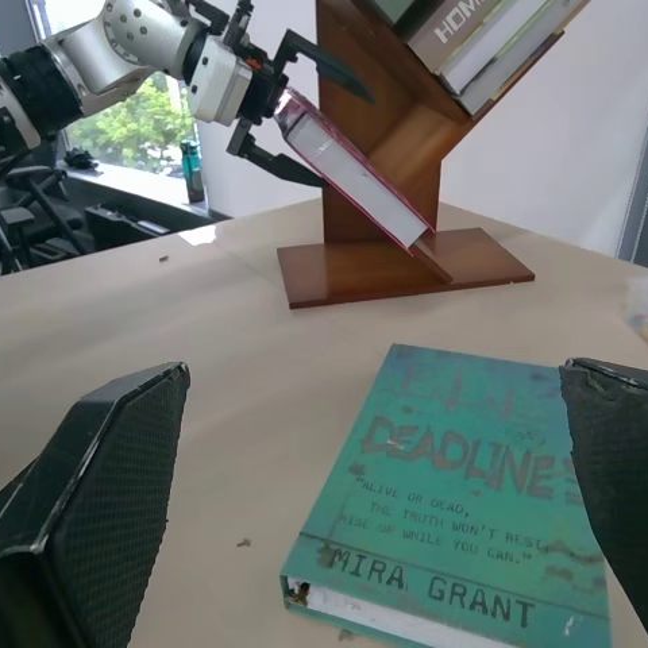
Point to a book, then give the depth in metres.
(353, 168), 0.417 m
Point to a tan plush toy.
There isn't a tan plush toy in this view.
